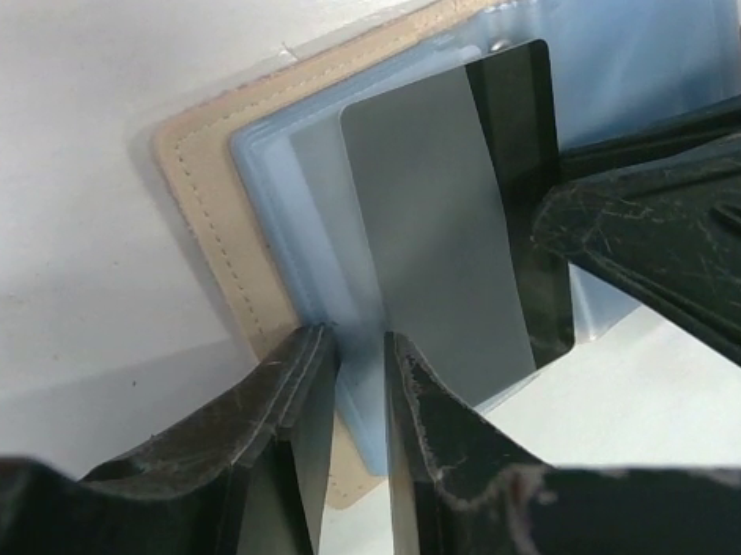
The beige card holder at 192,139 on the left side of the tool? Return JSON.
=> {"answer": true}
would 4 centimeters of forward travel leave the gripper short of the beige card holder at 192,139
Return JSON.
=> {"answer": false}
